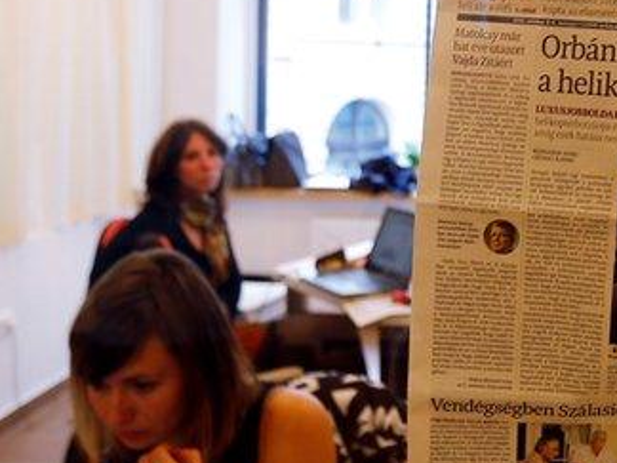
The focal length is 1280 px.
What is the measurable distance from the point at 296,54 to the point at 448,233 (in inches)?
271

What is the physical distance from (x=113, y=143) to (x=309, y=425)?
4739mm

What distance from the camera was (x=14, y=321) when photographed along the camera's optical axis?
5.32 meters

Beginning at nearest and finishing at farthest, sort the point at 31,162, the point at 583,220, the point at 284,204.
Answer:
1. the point at 583,220
2. the point at 31,162
3. the point at 284,204

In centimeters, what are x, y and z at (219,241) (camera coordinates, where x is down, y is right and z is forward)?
(3, -27, 408)

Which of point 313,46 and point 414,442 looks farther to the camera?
point 313,46

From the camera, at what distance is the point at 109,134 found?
20.3ft

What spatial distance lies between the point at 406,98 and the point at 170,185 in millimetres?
3191

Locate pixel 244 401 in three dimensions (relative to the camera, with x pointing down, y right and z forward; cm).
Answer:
(22, -8, 169)

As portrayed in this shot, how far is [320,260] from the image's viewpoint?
4.41 meters

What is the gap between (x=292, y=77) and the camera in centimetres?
770

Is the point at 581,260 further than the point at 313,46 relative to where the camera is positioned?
No

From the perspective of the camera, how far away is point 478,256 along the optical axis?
0.85 m

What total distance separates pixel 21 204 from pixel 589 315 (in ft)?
14.8

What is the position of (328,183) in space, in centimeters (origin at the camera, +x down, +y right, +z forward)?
(-26, 12, 701)

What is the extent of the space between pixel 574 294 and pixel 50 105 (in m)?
4.71

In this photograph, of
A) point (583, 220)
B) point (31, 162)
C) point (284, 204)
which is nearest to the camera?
point (583, 220)

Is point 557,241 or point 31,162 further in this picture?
point 31,162

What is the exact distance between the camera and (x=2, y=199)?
4979mm

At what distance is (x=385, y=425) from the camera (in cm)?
176

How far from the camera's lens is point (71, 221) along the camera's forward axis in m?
5.77

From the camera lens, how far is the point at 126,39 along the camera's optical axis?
626 centimetres

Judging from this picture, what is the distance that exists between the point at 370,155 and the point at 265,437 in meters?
5.64
